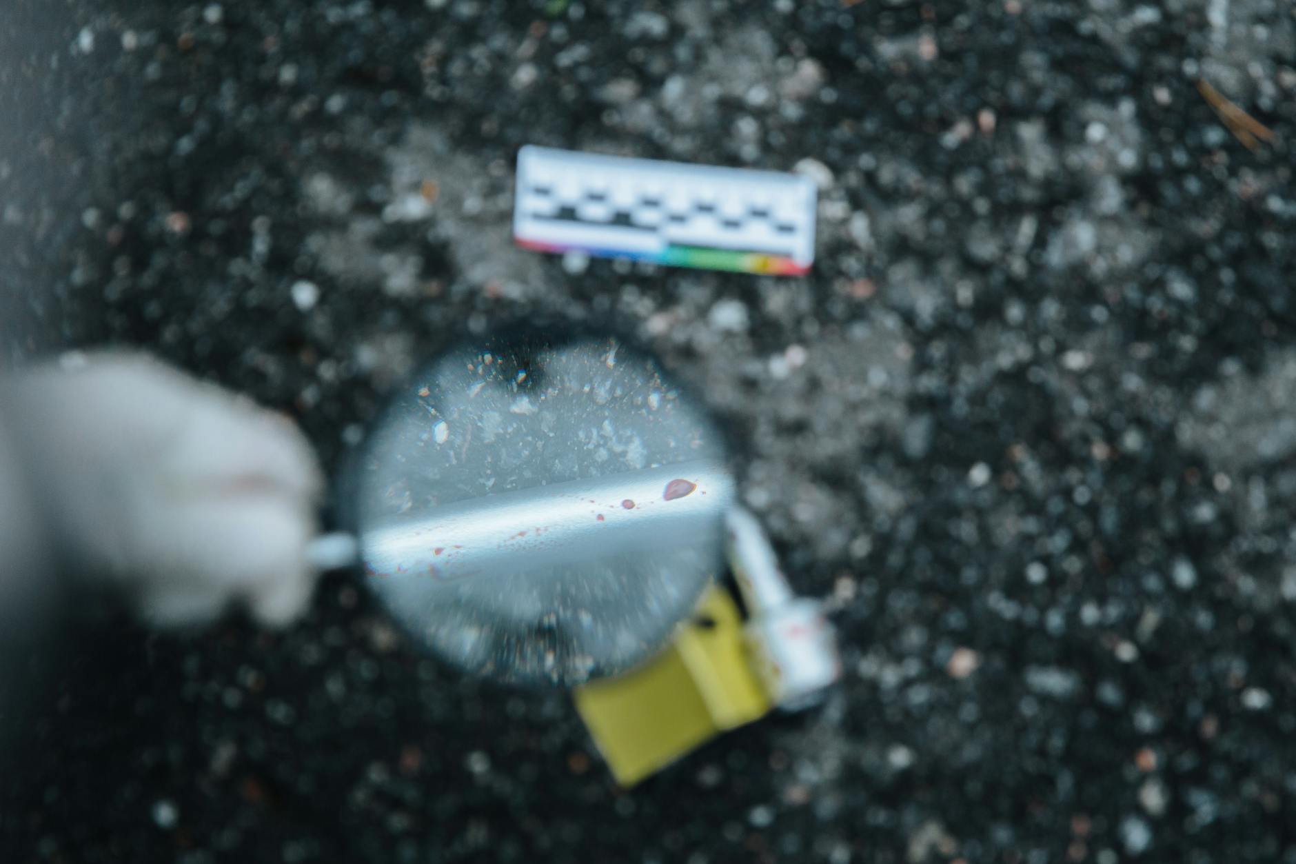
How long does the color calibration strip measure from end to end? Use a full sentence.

The span of the color calibration strip along its longest direction is 103 mm.

